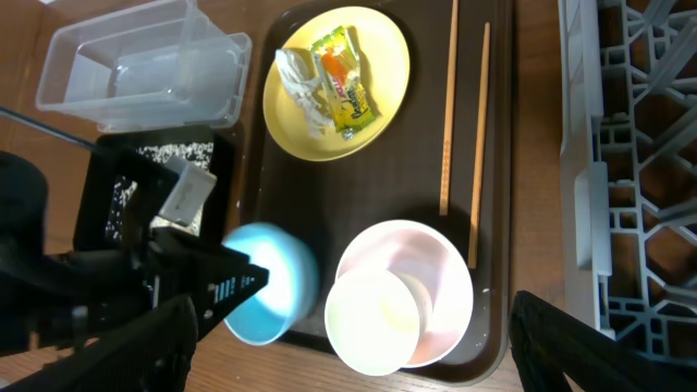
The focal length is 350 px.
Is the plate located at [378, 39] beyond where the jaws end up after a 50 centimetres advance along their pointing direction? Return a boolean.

False

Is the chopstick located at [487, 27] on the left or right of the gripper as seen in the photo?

I'd say right.

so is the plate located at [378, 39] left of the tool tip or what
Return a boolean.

False

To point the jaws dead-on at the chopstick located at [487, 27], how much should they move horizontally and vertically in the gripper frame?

It's 13.7 centimetres right and 7.7 centimetres up.

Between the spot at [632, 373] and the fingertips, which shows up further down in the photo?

In the photo, the spot at [632, 373] appears further down.

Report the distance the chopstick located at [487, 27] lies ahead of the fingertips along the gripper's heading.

The chopstick located at [487, 27] is 31.0 centimetres ahead.

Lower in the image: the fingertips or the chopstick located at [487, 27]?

The fingertips are lower in the image.

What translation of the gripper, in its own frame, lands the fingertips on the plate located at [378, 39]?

It's 3.4 centimetres right, 6.5 centimetres up and 35.5 centimetres forward.

